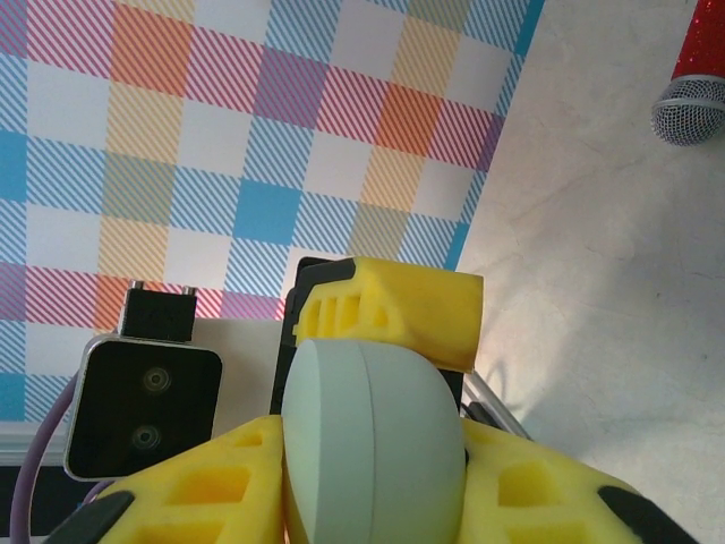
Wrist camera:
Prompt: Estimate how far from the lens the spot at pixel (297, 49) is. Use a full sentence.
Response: Relative to the camera, the spot at pixel (297, 49) sits at a depth of 58.1 cm.

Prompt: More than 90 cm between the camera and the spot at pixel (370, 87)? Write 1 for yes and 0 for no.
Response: 0

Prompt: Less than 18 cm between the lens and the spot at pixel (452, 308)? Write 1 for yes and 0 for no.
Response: 1

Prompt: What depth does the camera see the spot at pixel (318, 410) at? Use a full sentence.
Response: Along the camera's viewing axis, the spot at pixel (318, 410) is 6.7 cm out.

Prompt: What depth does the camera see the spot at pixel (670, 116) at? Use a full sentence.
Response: The range from the camera to the spot at pixel (670, 116) is 33.5 cm.

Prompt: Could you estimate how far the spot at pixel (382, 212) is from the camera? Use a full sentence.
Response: From the look of it, the spot at pixel (382, 212) is 69.2 cm from the camera.

